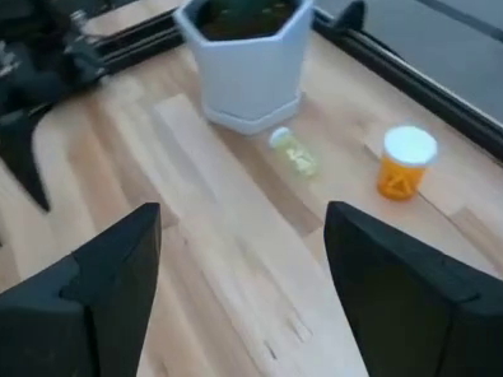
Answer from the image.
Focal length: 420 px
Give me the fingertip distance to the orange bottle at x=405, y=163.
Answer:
Looks like 30.9 cm.
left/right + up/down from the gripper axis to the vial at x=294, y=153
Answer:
The sideways and vertical offset from the gripper's axis to the vial at x=294, y=153 is 8.7 cm to the right and 11.4 cm down.
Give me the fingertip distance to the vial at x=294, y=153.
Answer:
Looks like 37.5 cm.
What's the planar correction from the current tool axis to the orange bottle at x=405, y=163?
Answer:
Shift 16.6 cm to the right and 8.6 cm down.
